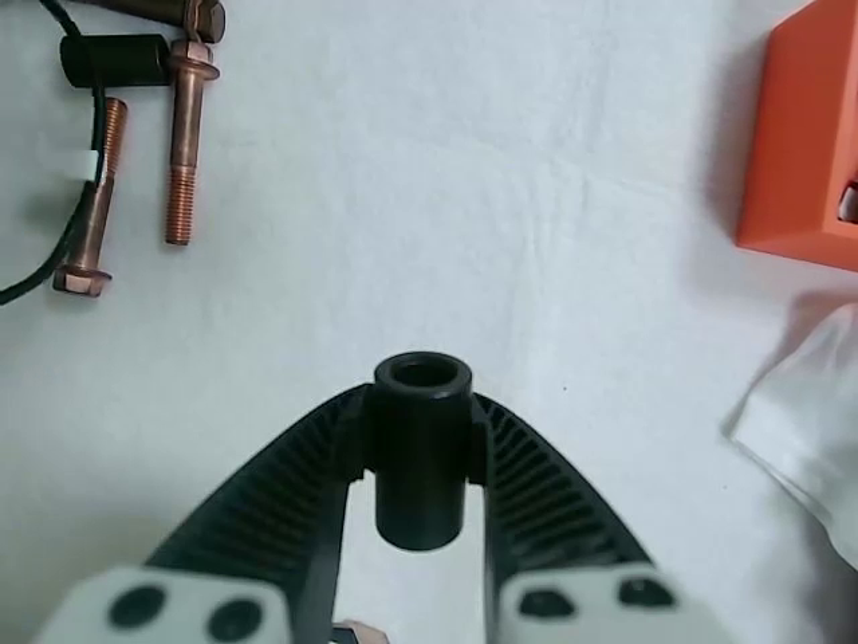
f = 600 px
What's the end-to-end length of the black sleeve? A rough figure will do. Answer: about 4 centimeters
